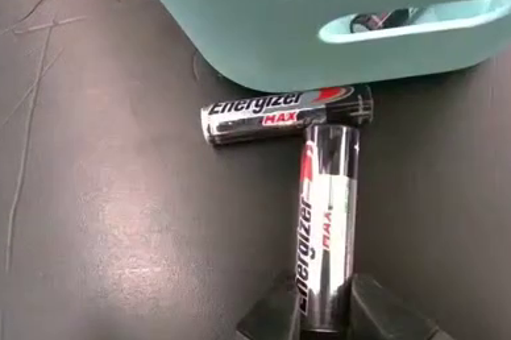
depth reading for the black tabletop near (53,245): 10.6 cm
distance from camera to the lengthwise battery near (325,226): 9.8 cm
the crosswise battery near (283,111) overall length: 4.1 cm
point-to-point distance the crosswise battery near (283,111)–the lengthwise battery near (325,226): 2.9 cm
